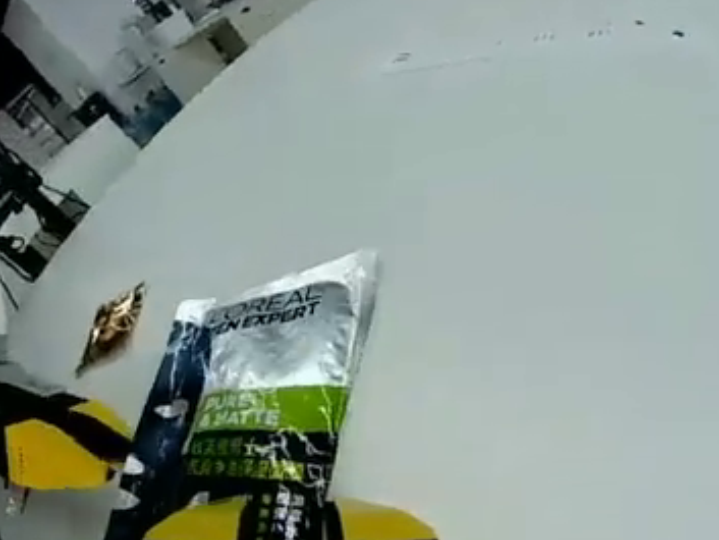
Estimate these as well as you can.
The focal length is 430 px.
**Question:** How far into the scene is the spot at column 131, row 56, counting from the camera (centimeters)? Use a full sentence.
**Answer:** From the lens, the spot at column 131, row 56 is about 332.9 centimeters away.

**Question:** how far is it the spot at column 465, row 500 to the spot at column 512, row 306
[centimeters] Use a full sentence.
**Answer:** The distance of the spot at column 465, row 500 from the spot at column 512, row 306 is about 6.8 centimeters.

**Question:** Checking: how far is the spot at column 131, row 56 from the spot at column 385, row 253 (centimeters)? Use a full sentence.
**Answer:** The straight-line distance between the spot at column 131, row 56 and the spot at column 385, row 253 is 432.0 centimeters.

